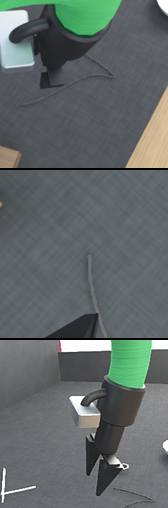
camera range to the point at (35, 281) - 23.5 cm
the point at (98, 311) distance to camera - 23.1 cm
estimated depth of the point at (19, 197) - 24.1 cm
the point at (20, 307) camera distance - 23.2 cm
